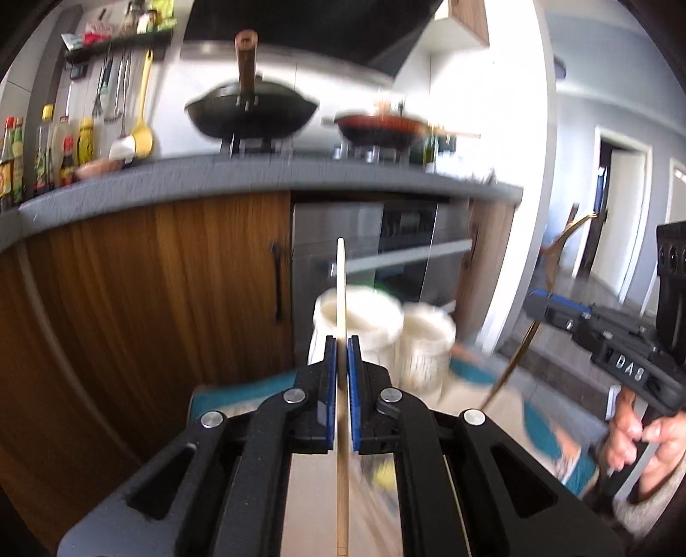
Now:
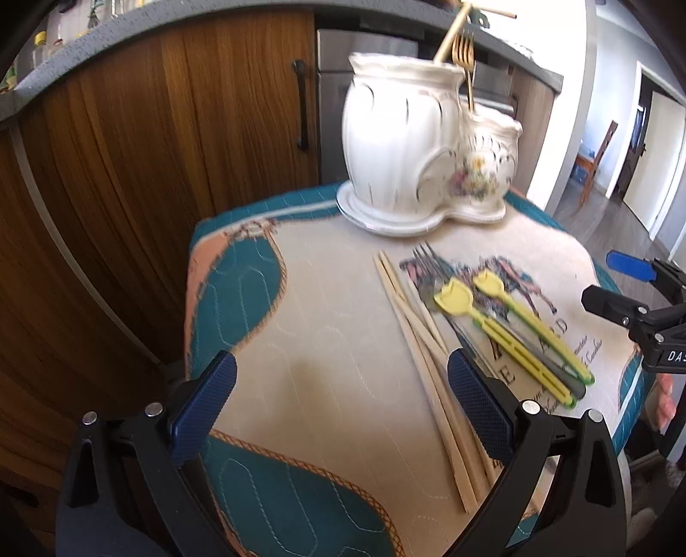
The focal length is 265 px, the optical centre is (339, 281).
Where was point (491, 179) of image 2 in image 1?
[424, 384]
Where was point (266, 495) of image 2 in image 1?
out of view
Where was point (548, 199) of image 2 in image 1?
[510, 311]
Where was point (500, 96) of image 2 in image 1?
[461, 231]
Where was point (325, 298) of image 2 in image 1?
[295, 476]
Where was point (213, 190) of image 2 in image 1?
[200, 347]
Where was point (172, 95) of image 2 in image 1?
[166, 263]
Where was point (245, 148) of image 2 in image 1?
[228, 315]
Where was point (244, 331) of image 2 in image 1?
hidden
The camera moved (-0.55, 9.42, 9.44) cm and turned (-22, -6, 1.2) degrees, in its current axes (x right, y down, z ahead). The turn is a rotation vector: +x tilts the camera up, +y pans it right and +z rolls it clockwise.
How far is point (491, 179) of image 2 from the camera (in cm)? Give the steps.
Match in image 1: (424, 384)
Lens distortion: too large to triangulate
Depth ≈ 18.9 cm
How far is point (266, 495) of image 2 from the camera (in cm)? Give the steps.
Match in image 1: out of view, so can't triangulate
Depth ≈ 9.5 cm
